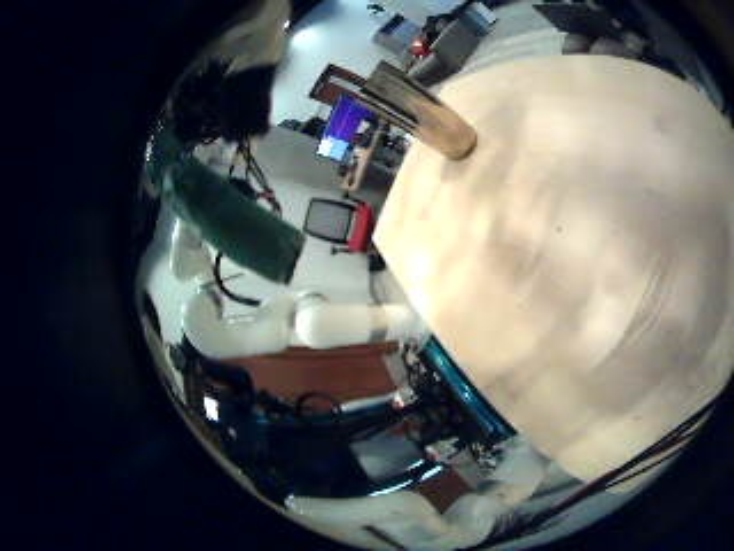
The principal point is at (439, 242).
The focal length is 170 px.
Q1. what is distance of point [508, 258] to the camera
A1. Point [508, 258] appears at a camera distance of 281 millimeters.

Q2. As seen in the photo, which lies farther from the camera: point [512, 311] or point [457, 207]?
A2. Looking at point [512, 311] and point [457, 207], the one further back is point [457, 207].

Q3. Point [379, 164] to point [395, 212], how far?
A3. From point [379, 164] to point [395, 212] it is 1965 millimeters.

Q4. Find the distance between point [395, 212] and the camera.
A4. The camera is separated from point [395, 212] by 611 millimeters.

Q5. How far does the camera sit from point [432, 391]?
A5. The distance from the camera to point [432, 391] is 390 millimeters.

